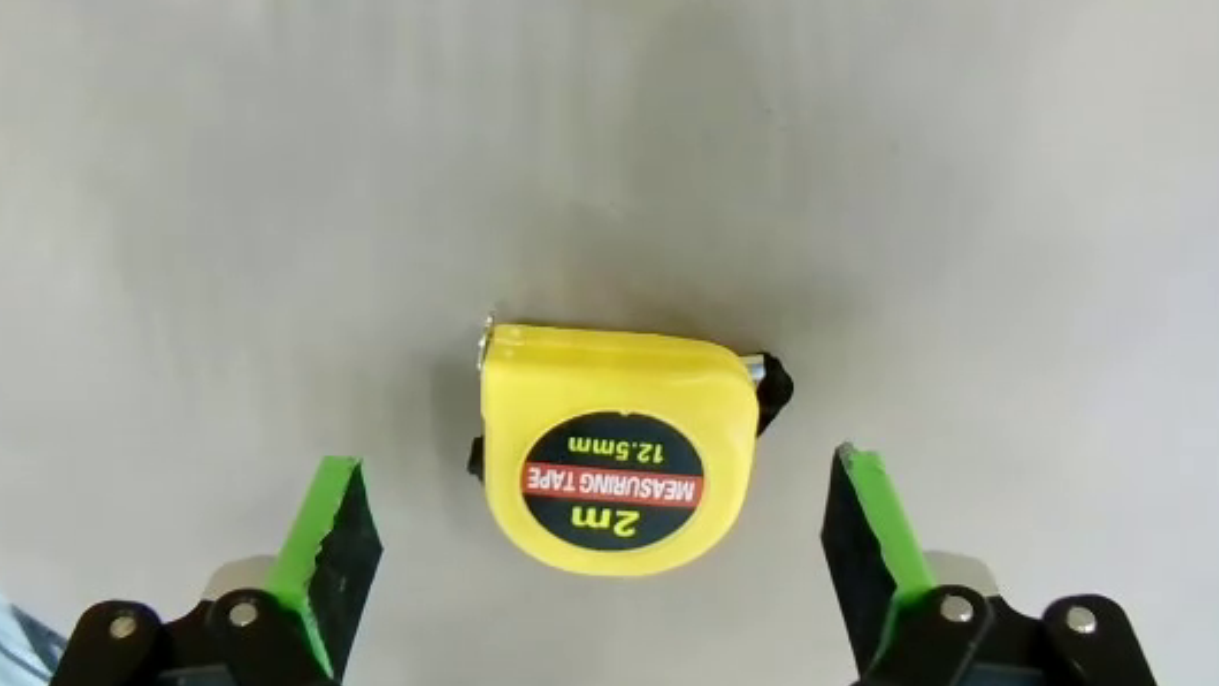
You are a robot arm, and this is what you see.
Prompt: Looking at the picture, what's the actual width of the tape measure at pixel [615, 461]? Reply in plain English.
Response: The width of the tape measure at pixel [615, 461] is 57 mm.

